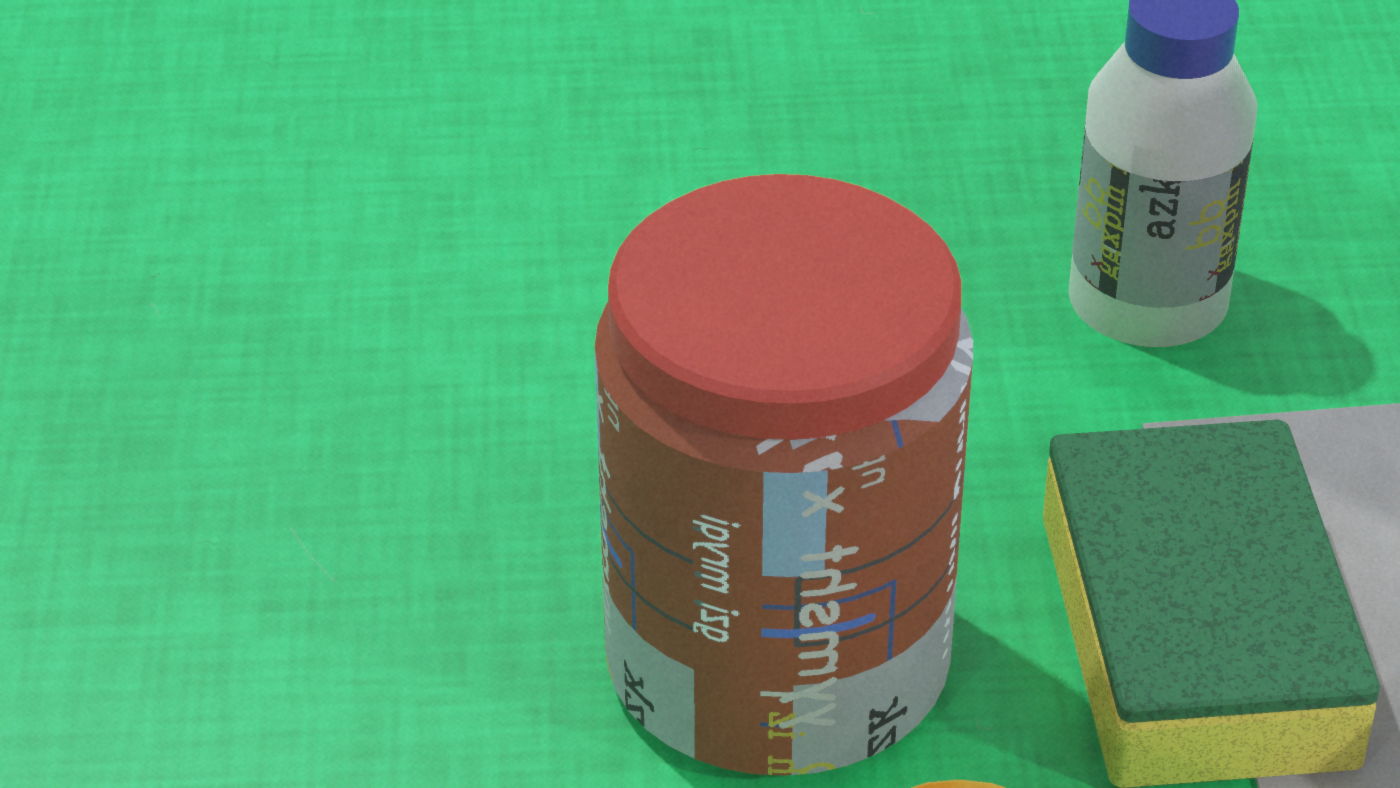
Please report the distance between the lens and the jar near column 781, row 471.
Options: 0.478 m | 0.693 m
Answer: 0.693 m
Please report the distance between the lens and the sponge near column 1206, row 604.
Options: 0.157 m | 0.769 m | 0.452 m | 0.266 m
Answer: 0.769 m
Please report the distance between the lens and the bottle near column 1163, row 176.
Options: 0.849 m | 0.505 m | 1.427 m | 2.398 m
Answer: 0.849 m
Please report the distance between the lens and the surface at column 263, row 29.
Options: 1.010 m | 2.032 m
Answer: 1.010 m
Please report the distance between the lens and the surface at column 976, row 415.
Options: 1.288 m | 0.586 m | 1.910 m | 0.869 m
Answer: 0.869 m
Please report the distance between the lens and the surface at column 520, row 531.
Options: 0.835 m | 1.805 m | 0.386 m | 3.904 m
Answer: 0.835 m
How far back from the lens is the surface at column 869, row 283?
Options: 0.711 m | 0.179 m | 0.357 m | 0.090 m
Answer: 0.711 m
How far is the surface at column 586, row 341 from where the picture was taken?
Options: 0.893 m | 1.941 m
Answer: 0.893 m
